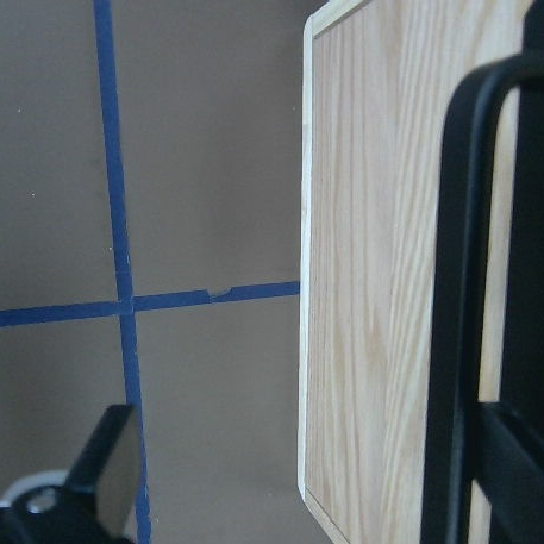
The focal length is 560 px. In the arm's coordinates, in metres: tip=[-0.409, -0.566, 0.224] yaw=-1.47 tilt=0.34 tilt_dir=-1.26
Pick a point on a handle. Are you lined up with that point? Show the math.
Handle: at (456, 298)
Where the gripper would land: (180, 301)
Error right in the image: about 0.030 m
Error up in the image: about 0.037 m
Image right, in the arm's axes = (cos(yaw), sin(yaw)) = (cos(-1.47), sin(-1.47)) = (0.101, -0.995)
Image up, in the arm's axes = (-sin(yaw), cos(yaw)) = (0.995, 0.101)
Move = error right * image right + error up * image up = 0.030 * (0.101, -0.995) + 0.037 * (0.995, 0.101) = (0.040, -0.026) m
Goal = tip + move = (-0.409, -0.566) + (0.040, -0.026) = (-0.369, -0.592) m
Length of the move = sqrt(0.040^2 + (-0.026)^2) = 0.048 m
Lined up (within 0.02 m)? 0.048 >= 0.02, so no
